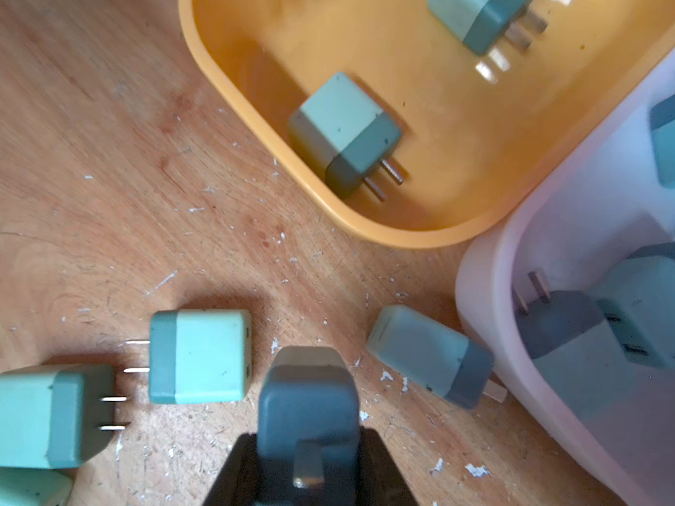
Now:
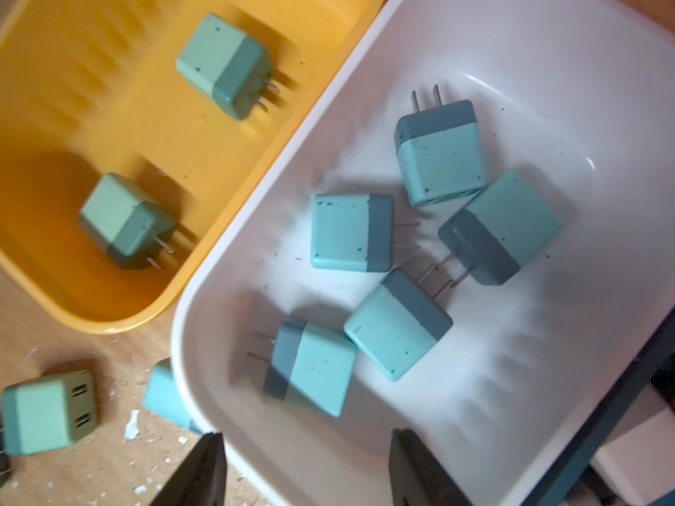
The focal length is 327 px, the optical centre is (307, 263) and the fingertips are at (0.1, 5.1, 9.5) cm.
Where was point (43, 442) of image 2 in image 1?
[205, 391]
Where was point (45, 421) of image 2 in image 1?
[212, 363]
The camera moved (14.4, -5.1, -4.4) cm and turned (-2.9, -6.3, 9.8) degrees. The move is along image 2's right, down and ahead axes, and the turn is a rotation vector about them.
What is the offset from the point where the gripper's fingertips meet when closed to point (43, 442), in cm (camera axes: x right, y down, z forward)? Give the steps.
Same point in image 1: (205, 391)
Lens distortion: small
Corrected for the turn = (205, 391) rotated by (2.9, 6.3, -9.8) degrees = (265, 381)
Disparity in x = 265 - 43 = 222 px
Pixels from centre = 265 - 307 = -42 px
Depth = (focal length × move right - pixels from centre × move ahead) / disparity = (327 × 14.4 - (-42) × (-4.4)) / 222 = (4708.8 - 184.8) / 222 = 4524 / 222 = 20.4 cm
Right of the camera ≈ -16.5 cm
Down from the camera ≈ 10.5 cm
Offset = (right, down, depth) - fingertips = (-16.5, 10.5, 20.4) - (0.1, 5.1, 9.5) = (-16.6, 5.4, 10.9) cm
Between the fingers? no
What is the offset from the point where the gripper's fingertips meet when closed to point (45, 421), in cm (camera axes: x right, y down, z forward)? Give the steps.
Same point in image 1: (212, 363)
Lens distortion: small
Corrected for the turn = (212, 363) rotated by (2.9, 6.3, -9.8) degrees = (267, 354)
Disparity in x = 267 - 45 = 222 px
Pixels from centre = 267 - 307 = -40 px
Depth = (focal length × move right - pixels from centre × move ahead) / disparity = (327 × 14.4 - (-40) × (-4.4)) / 222 = (4708.8 - 176) / 222 = 4532.8 / 222 = 20.4 cm
Right of the camera ≈ -16.4 cm
Down from the camera ≈ 9.3 cm
Offset = (right, down, depth) - fingertips = (-16.4, 9.3, 20.4) - (0.1, 5.1, 9.5) = (-16.5, 4.2, 10.9) cm
Between the fingers? no
